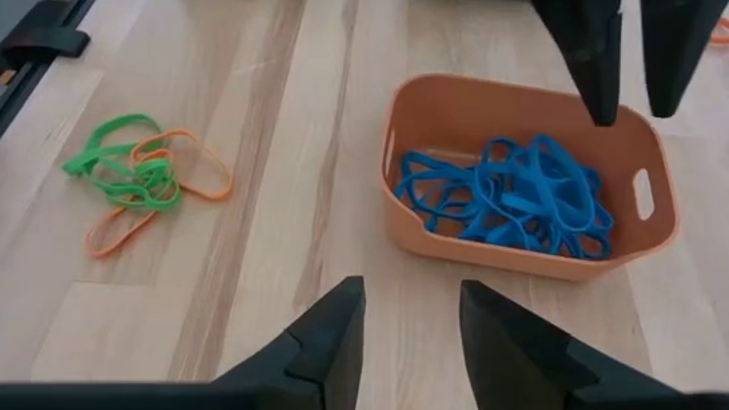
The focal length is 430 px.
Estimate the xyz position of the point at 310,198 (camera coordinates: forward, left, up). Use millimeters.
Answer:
(282, 35, 4)

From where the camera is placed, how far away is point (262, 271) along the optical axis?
0.253 meters

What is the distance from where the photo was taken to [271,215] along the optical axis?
10.79 inches

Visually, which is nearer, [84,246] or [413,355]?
[413,355]

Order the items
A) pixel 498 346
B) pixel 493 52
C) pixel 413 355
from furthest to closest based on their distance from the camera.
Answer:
pixel 493 52, pixel 413 355, pixel 498 346

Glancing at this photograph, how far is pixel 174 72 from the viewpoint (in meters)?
0.342

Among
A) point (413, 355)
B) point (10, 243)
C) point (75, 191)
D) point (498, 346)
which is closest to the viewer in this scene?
point (498, 346)

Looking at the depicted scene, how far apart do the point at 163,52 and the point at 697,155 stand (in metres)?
0.420

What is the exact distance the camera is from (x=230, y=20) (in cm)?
38.0

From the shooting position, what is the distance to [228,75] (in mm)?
342

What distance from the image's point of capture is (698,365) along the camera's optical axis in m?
0.231

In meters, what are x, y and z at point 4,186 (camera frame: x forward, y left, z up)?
(0.279, 0.230, 0.012)

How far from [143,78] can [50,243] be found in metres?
0.145

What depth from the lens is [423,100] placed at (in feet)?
0.888

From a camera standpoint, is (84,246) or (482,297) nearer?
(482,297)

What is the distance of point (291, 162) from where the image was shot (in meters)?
0.298

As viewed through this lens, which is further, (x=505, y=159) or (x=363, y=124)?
(x=363, y=124)

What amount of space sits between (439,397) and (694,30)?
0.696ft

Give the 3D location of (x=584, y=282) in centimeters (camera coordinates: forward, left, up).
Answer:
(25.6, -13.3, -4.7)

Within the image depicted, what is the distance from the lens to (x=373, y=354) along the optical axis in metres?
0.229

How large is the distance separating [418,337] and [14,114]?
12.60 inches

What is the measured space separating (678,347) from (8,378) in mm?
357

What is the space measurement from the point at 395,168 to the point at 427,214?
0.125 ft
